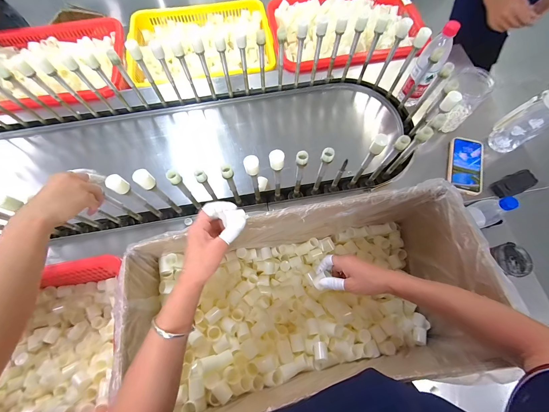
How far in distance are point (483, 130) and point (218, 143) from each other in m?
0.80

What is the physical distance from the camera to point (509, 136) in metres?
0.66

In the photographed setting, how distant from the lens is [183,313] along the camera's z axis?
0.36 m

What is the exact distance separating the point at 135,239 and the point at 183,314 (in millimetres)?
439

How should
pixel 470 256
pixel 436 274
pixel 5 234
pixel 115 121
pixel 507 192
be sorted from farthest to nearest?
pixel 115 121 > pixel 507 192 > pixel 436 274 > pixel 470 256 > pixel 5 234

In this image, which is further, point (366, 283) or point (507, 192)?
point (507, 192)

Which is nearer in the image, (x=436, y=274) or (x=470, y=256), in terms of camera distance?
(x=470, y=256)

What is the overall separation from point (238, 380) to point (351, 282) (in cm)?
28.5

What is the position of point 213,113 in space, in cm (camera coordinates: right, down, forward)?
(-19.5, -29.7, 78.9)

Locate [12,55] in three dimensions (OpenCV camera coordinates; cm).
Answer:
(-95.7, -55.3, 89.8)

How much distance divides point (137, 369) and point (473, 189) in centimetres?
81.5

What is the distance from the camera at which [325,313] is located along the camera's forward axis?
1.945ft

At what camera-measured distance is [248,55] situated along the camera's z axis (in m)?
0.94

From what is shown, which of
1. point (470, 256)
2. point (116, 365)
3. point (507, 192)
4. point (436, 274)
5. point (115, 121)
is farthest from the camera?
point (115, 121)

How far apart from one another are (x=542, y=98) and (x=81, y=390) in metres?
1.23

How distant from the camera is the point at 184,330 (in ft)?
1.19

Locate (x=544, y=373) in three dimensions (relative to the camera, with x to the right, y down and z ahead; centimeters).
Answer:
(31.0, 19.3, 28.9)

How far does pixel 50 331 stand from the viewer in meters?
0.66

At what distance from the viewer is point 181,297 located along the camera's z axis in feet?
1.19

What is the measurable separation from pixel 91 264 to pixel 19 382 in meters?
0.35

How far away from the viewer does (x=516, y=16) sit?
0.77m

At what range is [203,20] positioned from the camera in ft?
3.05

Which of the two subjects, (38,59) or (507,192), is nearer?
(507,192)
